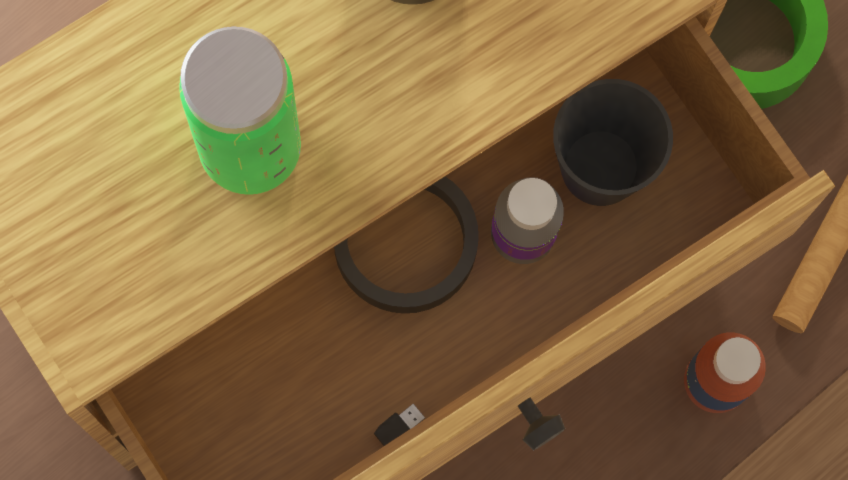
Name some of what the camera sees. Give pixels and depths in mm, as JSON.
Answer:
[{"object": "jar", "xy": [241, 109], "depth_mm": 1144}]

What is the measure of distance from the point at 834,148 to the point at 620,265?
0.271 meters

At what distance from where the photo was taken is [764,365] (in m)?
1.515

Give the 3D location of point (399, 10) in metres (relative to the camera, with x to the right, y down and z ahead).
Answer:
(-0.015, -0.138, 1.312)

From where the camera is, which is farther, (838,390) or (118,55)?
(838,390)

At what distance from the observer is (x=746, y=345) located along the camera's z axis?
4.886ft

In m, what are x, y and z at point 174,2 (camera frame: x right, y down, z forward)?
(-0.149, -0.142, 1.311)

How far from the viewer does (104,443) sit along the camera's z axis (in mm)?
1411

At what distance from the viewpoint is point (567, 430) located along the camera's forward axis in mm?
1574

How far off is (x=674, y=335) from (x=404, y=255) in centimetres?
25.8

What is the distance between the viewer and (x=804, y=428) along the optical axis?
2251 mm

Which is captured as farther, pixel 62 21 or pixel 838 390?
pixel 838 390

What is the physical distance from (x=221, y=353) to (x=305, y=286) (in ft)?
0.229

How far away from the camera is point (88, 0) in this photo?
163.4 cm

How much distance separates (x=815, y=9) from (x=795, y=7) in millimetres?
23

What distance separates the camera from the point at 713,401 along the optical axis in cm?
153.3

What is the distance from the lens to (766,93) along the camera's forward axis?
1.583 meters

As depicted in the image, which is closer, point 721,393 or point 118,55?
point 118,55
